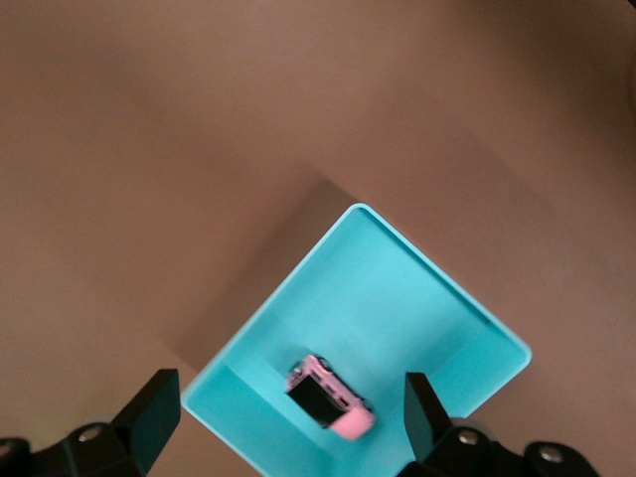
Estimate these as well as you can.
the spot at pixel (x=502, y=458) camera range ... 0.10 m
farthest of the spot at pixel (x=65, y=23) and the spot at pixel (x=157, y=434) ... the spot at pixel (x=65, y=23)
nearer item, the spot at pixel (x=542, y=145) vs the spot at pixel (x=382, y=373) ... the spot at pixel (x=542, y=145)
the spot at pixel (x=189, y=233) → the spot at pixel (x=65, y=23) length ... 0.31 m
